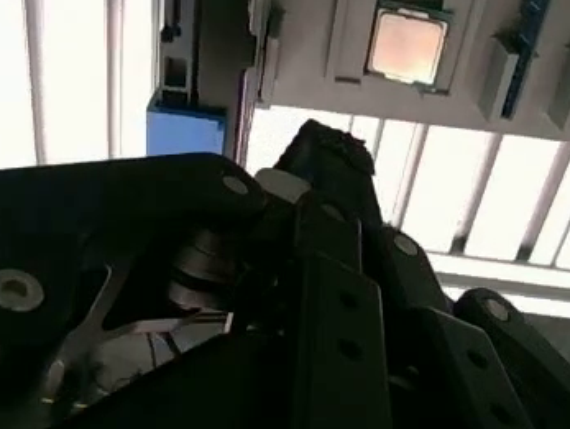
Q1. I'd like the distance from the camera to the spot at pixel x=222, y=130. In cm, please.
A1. About 16.9 centimeters.

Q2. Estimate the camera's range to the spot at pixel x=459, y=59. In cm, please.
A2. About 30.3 centimeters.

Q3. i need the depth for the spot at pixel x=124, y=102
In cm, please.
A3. About 34.0 centimeters.

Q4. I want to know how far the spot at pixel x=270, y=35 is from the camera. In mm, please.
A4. About 286 millimeters.

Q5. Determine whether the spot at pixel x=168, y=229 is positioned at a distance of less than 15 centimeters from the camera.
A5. Yes.

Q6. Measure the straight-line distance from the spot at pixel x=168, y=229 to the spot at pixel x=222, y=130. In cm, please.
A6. About 7.2 centimeters.

